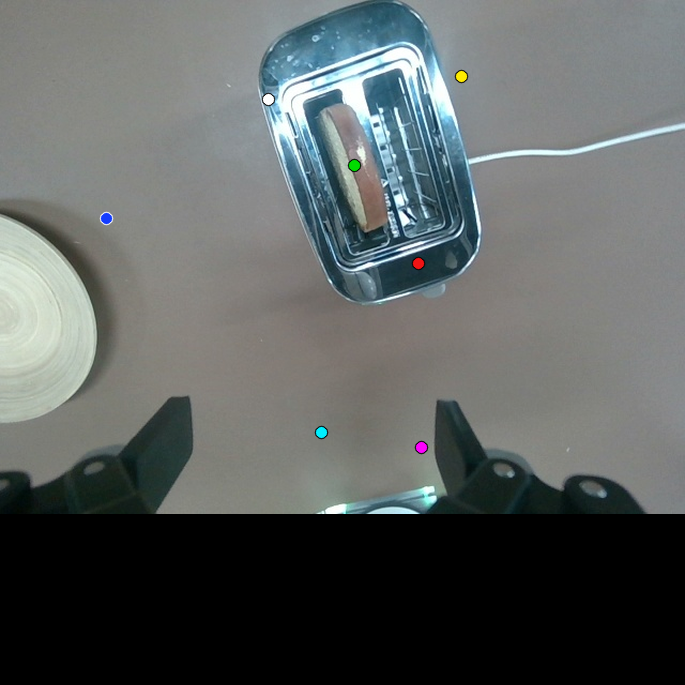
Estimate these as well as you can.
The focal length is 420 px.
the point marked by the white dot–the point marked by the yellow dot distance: 280 millimeters
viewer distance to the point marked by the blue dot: 548 millimeters
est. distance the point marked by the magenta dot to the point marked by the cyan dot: 157 millimeters
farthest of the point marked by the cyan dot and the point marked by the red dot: the point marked by the cyan dot
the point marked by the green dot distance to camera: 306 millimeters
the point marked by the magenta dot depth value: 633 millimeters
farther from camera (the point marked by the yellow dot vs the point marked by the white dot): the point marked by the yellow dot
